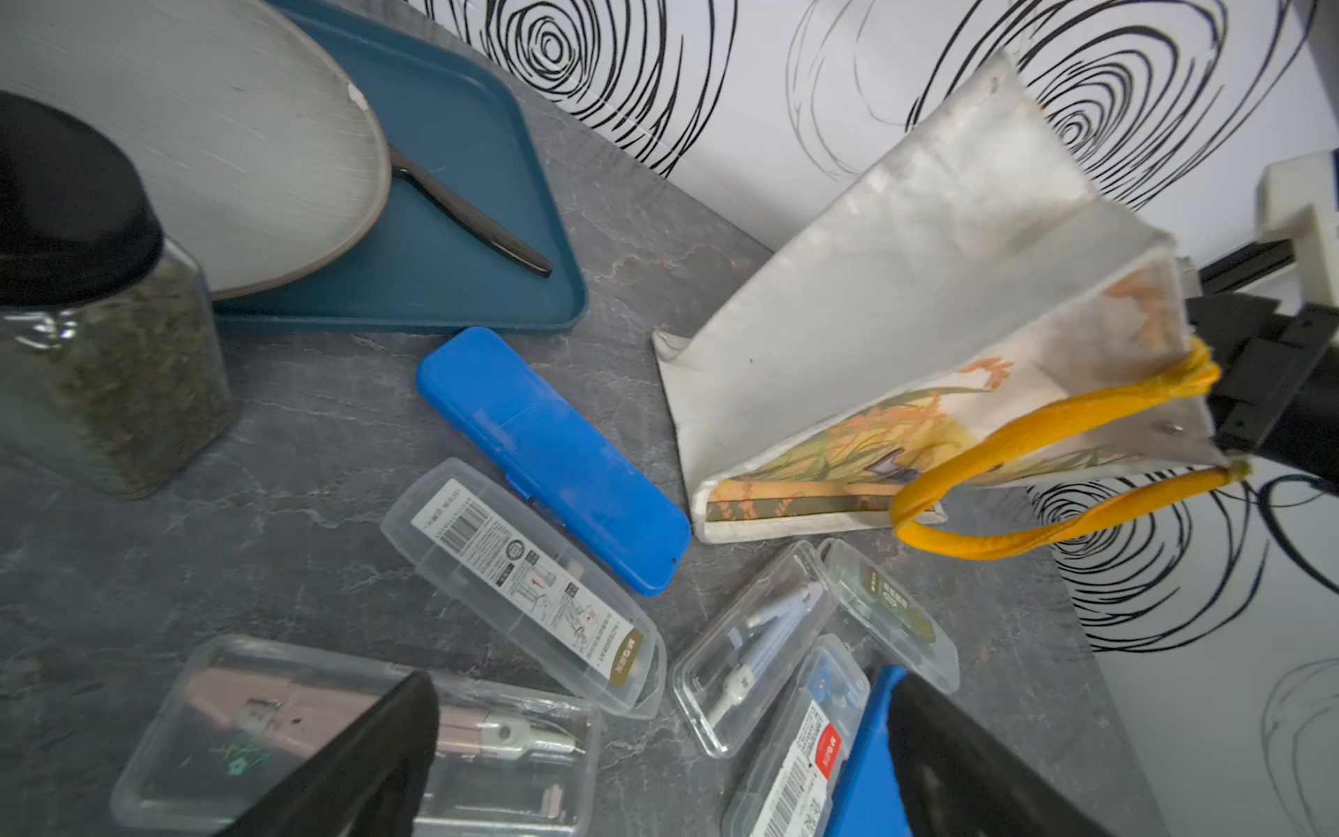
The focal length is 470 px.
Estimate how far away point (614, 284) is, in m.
0.346
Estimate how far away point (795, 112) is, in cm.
45.5
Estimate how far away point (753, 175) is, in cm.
50.1
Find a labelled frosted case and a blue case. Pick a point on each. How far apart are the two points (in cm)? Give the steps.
Labelled frosted case: at (732, 672), depth ≈ 24.9 cm
Blue case: at (565, 466), depth ≈ 23.9 cm
Offset across the image ≈ 13.5 cm
Depth offset = 24.9 − 23.9 = 1.0 cm
Straight-line distance = √(offset across the image² + depth offset²) = √(13.5² + 1.0²) = 13.5 cm
